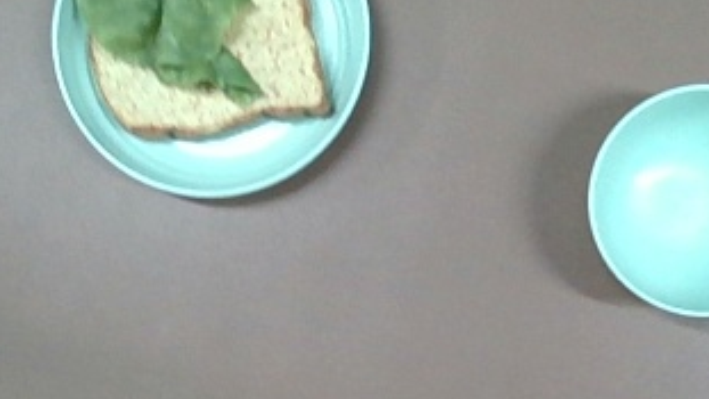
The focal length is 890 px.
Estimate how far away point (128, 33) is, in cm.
53.5
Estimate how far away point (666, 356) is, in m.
0.567
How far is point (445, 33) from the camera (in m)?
0.566
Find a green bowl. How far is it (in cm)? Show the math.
Position in the image: (703, 183)
Edge pixels: (705, 85), (705, 315)
Apparent size = 315 - 85 = 230 px
Physical size ~ 13.6 cm
Distance = focal length * physical size / apparent size = 890 * 13.6 / 230 = 52.6 cm
